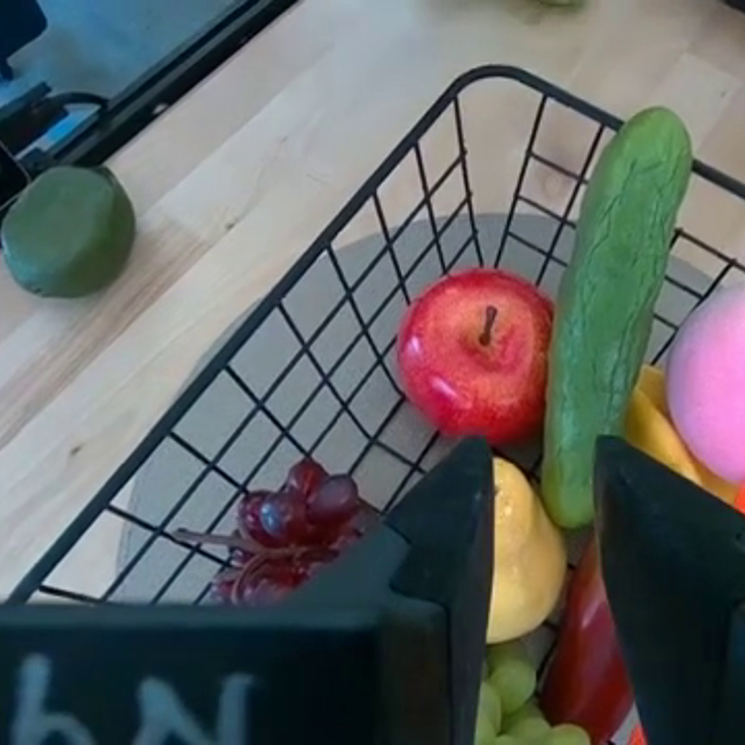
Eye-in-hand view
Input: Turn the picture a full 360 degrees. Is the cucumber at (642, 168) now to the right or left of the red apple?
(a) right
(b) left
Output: (a) right
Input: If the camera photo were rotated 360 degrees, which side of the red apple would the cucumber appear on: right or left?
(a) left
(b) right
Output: (b) right
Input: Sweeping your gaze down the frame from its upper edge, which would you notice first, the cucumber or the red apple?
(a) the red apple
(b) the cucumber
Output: (b) the cucumber
